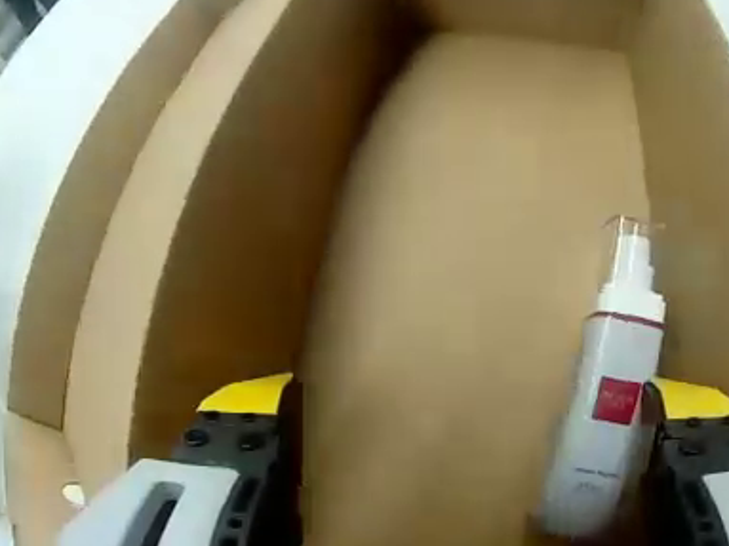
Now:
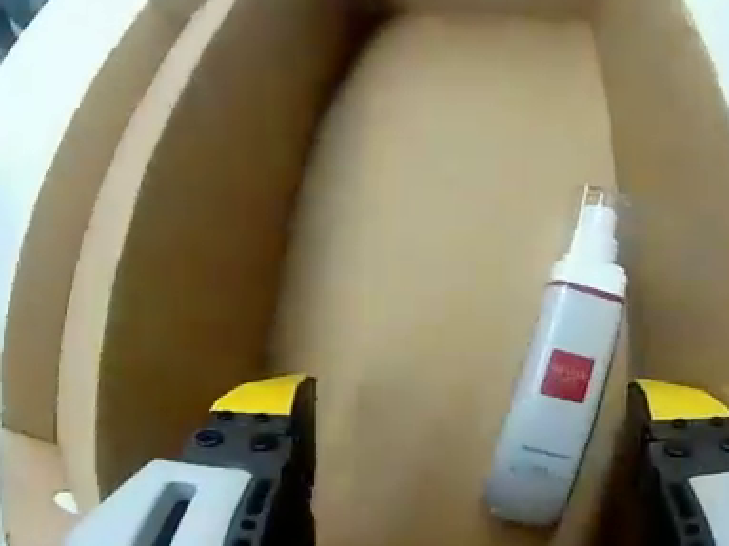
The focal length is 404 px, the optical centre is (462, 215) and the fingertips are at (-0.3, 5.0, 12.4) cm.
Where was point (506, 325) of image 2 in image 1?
[543, 344]
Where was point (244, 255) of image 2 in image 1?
[286, 261]
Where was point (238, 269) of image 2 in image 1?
[281, 274]
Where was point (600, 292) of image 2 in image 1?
[642, 319]
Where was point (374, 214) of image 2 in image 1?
[415, 228]
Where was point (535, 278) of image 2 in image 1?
[573, 302]
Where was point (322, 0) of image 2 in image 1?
[366, 11]
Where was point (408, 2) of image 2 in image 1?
[450, 20]
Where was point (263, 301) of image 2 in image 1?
[303, 305]
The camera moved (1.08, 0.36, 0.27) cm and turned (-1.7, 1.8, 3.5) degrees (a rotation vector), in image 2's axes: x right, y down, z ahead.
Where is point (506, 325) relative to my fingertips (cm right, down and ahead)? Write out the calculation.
Match in image 1: (543, 344)
Lens distortion: too large to triangulate
Depth by eye ≈ 15.0 cm
Right of the camera = (x − centre x) × depth ÷ focal length = (506 − 462) × 15.0 ÷ 404 = 1.6 cm
Down from the camera = (y − centre y) × depth ÷ focal length = (325 − 215) × 15.0 ÷ 404 = 4.1 cm
Offset = (right, down, depth) − fingertips = (1.6, 4.1, 15.0) − (-0.3, 5.0, 12.4) = (1.9, -0.9, 2.6) cm
Between the fingers? no
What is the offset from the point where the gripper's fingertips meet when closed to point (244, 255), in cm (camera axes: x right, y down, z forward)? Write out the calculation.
Match in image 1: (286, 261)
Lens distortion: too large to triangulate
Depth by eye ≈ 13.4 cm
Right of the camera ≈ -8.1 cm
Down from the camera ≈ 1.5 cm
Offset = (right, down, depth) − fingertips = (-8.1, 1.5, 13.4) − (-0.3, 5.0, 12.4) = (-7.8, -3.5, 1.0) cm
Between the fingers? no
